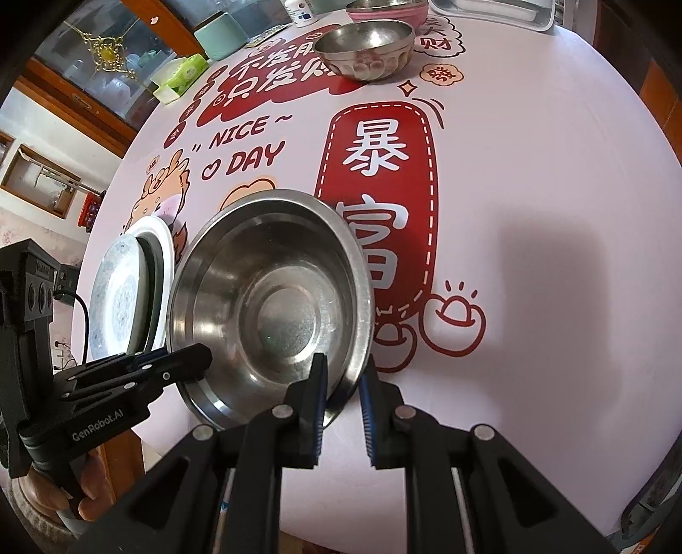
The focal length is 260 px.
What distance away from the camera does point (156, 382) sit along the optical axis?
0.372ft

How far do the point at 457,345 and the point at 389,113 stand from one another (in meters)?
0.21

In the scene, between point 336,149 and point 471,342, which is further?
point 336,149

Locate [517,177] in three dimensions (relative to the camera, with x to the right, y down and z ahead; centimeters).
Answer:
(13.6, -9.0, 15.4)

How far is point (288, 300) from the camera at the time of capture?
0.18 metres

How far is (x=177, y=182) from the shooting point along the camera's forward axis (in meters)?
0.28

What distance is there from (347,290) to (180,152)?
36.5cm

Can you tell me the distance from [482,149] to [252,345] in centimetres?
23.7

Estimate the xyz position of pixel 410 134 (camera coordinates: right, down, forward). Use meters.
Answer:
(0.059, -0.137, 0.188)

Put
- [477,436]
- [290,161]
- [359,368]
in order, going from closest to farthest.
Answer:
[477,436], [359,368], [290,161]

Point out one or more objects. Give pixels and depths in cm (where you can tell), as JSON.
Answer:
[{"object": "printed tablecloth", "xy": [532, 191], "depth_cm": 14.8}, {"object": "pink-rimmed bowl", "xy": [385, 10]}]

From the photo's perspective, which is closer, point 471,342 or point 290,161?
point 471,342

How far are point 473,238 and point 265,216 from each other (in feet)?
0.45

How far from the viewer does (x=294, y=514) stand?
14.9 cm

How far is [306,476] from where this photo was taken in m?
0.15

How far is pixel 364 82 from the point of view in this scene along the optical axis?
0.22 metres

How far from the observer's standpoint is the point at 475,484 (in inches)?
2.01

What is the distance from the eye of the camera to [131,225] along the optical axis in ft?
1.01
